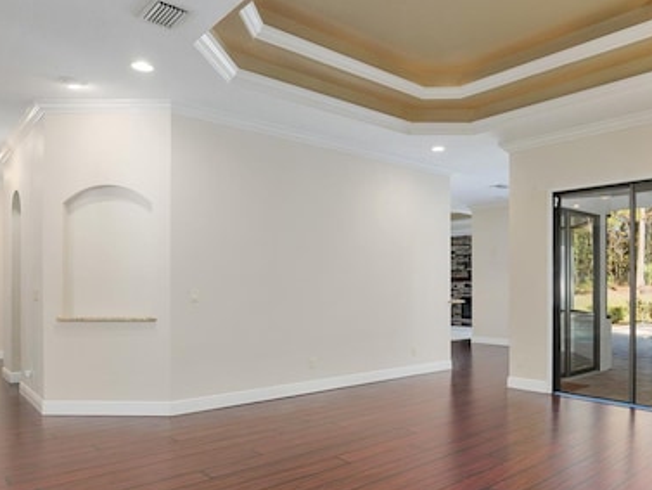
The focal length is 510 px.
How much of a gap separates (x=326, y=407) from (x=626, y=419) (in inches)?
118

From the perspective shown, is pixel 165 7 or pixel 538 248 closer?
pixel 165 7

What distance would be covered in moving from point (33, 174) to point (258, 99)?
8.86 feet

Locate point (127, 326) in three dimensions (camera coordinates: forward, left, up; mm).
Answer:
(5373, 1910, -820)

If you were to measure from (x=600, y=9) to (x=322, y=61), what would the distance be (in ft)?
8.02

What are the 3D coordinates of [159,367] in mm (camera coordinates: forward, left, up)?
(5288, 1592, -1224)

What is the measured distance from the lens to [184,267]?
547cm

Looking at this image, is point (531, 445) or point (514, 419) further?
point (514, 419)

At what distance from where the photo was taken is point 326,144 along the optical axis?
21.3 ft

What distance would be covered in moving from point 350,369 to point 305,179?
243 cm

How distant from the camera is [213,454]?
3.99 meters

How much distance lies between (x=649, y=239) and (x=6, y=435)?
6.51m

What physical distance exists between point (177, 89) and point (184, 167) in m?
0.77

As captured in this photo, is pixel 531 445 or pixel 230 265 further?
pixel 230 265

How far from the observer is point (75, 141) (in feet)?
18.4

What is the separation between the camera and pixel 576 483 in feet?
9.83

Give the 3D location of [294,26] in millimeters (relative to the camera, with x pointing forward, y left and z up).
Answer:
(4730, 236, 1884)

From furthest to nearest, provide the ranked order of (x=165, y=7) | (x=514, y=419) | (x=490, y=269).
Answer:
1. (x=490, y=269)
2. (x=514, y=419)
3. (x=165, y=7)

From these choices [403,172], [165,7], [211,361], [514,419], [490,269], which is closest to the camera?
[165,7]

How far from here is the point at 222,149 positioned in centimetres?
577

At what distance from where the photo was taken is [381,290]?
688 cm

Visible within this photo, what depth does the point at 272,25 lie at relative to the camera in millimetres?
4700

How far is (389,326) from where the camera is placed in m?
6.91
